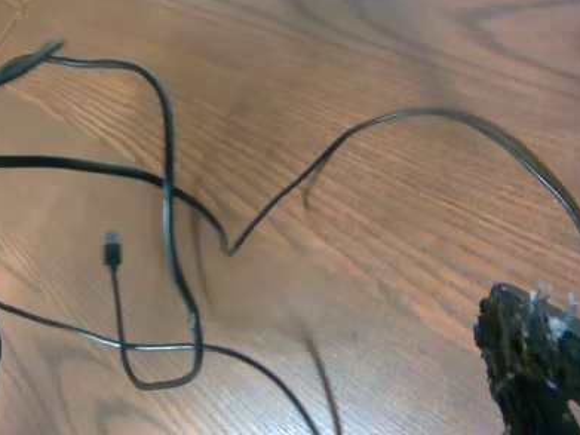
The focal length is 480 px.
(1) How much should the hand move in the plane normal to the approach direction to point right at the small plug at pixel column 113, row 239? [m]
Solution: left: 0.123, down: 0.217
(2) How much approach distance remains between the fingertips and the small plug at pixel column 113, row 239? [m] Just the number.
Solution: 0.366
